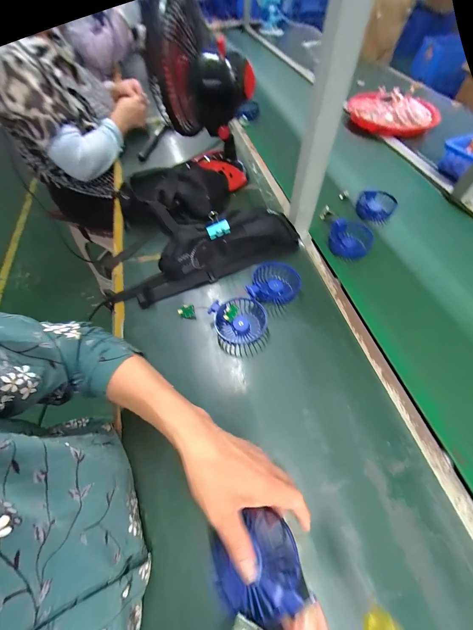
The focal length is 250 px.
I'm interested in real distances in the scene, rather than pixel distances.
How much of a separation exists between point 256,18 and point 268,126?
3.355ft

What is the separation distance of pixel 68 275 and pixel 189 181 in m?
1.35

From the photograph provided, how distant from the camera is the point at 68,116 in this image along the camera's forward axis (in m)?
0.66

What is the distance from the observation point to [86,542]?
8.42 inches

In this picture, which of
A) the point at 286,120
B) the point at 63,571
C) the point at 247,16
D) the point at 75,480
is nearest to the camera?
the point at 63,571

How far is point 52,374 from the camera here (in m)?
0.26

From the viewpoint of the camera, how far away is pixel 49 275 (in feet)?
5.08

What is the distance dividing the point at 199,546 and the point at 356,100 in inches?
47.79

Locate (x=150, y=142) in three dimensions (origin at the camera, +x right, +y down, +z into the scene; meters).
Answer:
(-0.262, -0.527, 0.749)

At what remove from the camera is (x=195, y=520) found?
12.20 inches

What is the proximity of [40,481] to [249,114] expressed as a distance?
3.345 feet

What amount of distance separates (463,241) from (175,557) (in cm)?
85.2

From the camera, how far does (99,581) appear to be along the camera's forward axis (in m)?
0.21

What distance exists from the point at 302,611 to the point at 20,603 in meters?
0.21

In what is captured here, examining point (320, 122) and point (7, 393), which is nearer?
point (7, 393)

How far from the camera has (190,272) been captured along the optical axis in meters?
0.50

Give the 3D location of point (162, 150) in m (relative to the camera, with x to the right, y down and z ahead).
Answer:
(-0.242, -0.539, 0.803)

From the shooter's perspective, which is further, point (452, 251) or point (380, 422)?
point (452, 251)

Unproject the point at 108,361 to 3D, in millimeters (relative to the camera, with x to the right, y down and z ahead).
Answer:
(-154, 56, 295)

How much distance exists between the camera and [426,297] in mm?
670

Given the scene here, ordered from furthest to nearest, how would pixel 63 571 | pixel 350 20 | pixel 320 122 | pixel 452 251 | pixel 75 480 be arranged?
pixel 452 251 → pixel 320 122 → pixel 350 20 → pixel 75 480 → pixel 63 571

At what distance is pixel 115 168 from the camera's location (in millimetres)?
794

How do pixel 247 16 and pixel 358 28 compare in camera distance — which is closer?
pixel 358 28
